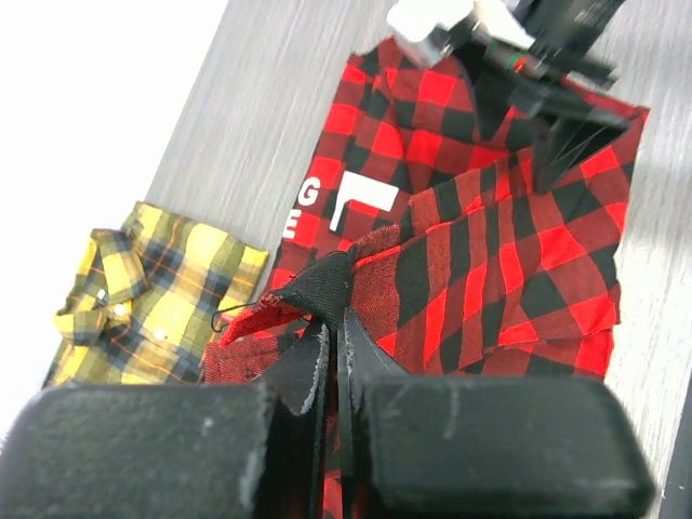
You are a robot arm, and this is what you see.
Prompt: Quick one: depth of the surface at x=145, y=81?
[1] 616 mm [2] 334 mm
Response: 1

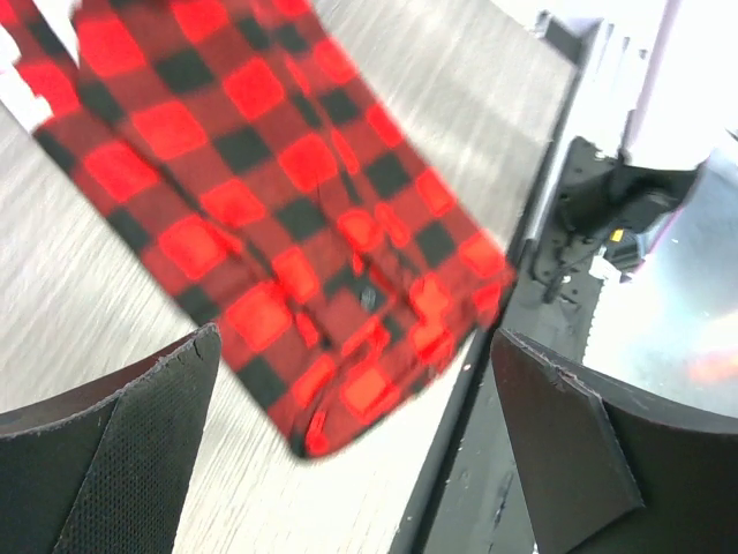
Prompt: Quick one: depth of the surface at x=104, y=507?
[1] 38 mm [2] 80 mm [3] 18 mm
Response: 2

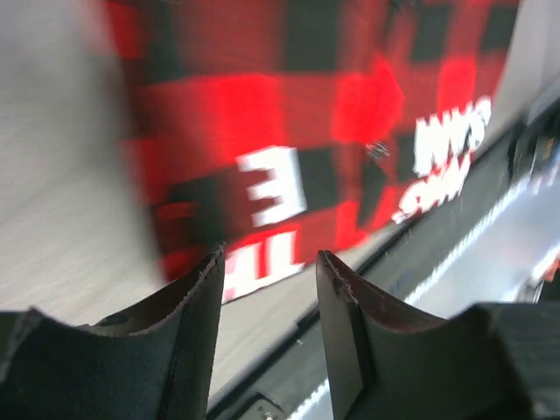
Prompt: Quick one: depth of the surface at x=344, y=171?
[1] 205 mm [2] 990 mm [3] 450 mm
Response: 1

